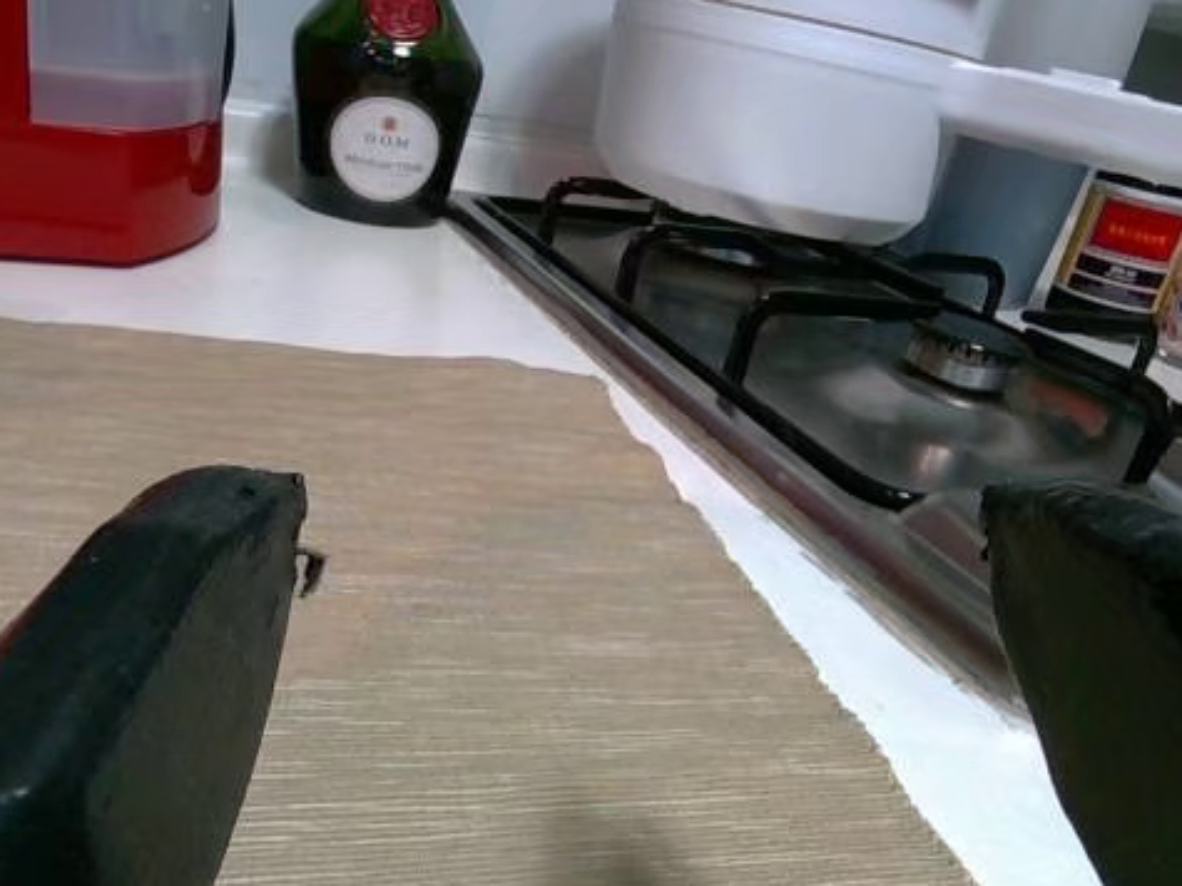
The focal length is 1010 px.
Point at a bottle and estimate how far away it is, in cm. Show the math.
Location: (384, 55)
Edge pixels: (302, 21), (459, 21)
Span in pixels = 459 - 302 = 157 px
Physical span ≈ 8.2 cm
Depth = focal length · physical span / span in pixels = 1010 · 8.2 / 157 = 52.8 cm
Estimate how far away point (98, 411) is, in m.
0.275
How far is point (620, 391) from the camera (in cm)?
37.9
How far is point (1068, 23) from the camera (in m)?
0.591
